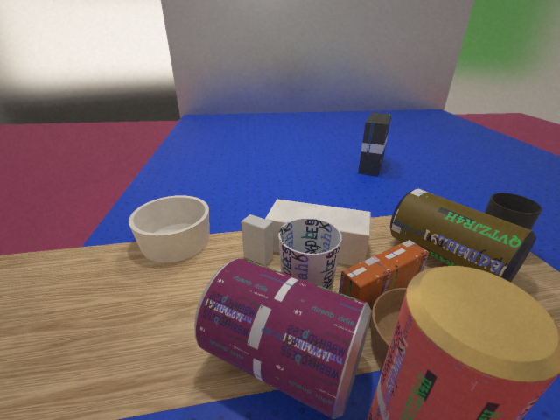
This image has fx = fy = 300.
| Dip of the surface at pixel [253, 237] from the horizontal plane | 90 degrees |
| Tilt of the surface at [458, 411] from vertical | 0 degrees |
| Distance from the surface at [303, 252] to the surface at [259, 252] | 5 centimetres |
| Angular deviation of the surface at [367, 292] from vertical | 0 degrees |
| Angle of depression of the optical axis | 31 degrees |
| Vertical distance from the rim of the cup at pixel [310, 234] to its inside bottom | 7 centimetres |
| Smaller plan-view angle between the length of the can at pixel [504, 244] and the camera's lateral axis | 51 degrees |
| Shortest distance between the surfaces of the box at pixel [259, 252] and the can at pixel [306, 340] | 5 centimetres |
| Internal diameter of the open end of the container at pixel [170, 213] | 8 centimetres |
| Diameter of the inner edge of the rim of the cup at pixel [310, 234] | 5 centimetres |
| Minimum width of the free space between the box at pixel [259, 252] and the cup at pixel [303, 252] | 3 centimetres |
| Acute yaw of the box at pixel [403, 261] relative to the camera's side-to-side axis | 31 degrees |
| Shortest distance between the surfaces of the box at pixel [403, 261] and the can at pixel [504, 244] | 3 centimetres |
